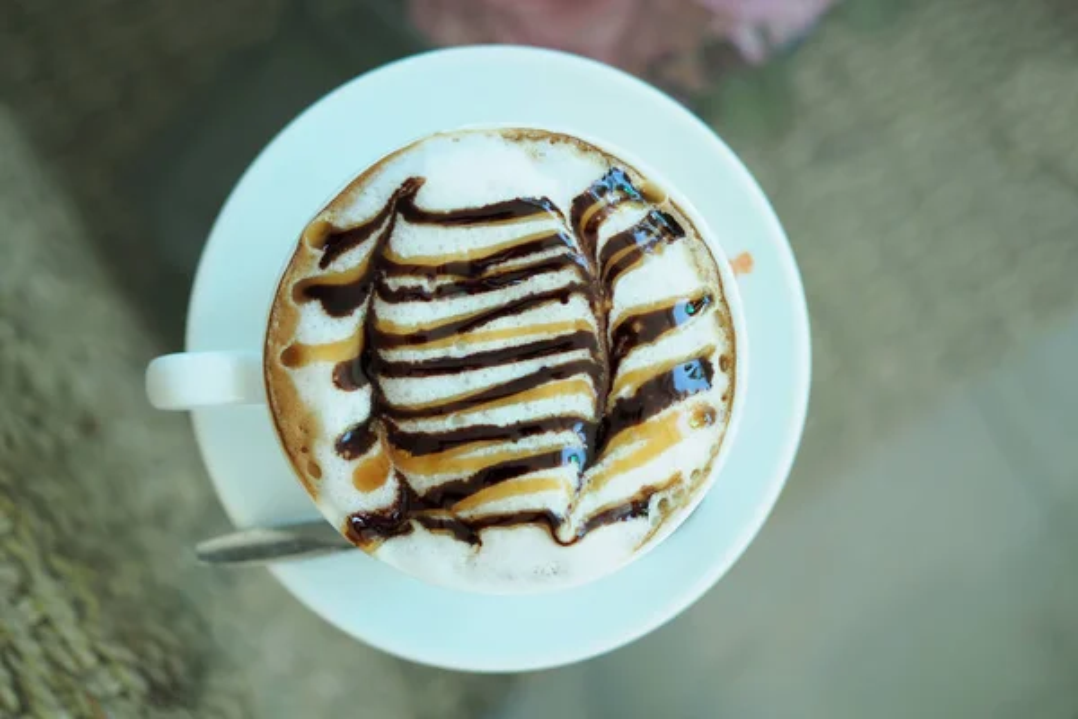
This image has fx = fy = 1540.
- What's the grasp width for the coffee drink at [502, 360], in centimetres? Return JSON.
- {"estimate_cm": 9.9}
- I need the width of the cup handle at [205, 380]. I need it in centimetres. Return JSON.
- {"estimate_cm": 1.1}
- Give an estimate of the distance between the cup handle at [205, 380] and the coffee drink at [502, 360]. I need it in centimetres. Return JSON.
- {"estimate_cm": 6.7}
